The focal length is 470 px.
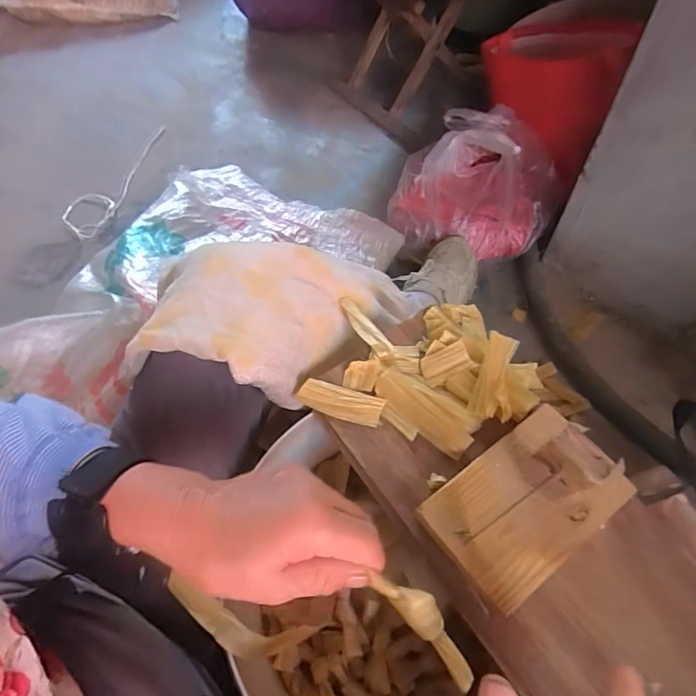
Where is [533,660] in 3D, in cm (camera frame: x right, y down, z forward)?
(12.5, 21.1, 31.2)

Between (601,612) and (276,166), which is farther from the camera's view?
(276,166)

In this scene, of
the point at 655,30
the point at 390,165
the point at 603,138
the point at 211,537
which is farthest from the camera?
the point at 390,165

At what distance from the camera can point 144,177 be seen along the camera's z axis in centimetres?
109.5

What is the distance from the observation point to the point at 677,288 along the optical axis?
69.5 cm

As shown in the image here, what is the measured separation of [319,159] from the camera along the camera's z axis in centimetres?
107.4

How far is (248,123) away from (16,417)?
1089 millimetres

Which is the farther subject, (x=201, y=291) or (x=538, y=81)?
(x=538, y=81)

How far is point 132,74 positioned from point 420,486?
1.58 meters

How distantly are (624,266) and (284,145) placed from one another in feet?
2.57

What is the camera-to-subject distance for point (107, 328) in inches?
28.83

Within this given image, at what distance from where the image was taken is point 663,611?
320mm

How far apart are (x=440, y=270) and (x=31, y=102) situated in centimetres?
127.6

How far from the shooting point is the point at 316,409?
1.307 ft

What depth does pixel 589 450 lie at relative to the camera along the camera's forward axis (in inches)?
10.25

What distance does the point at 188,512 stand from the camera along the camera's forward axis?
0.846 feet

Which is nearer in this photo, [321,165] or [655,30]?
[655,30]

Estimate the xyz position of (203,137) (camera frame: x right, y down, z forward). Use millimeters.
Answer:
(-355, -519, 1154)

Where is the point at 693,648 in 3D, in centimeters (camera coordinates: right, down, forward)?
(23.1, 20.1, 31.0)

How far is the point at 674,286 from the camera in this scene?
69.7 centimetres

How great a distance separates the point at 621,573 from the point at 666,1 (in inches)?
22.06

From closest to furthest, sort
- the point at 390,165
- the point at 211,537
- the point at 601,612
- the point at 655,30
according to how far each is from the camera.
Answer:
1. the point at 211,537
2. the point at 601,612
3. the point at 655,30
4. the point at 390,165

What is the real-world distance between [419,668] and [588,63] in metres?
0.90
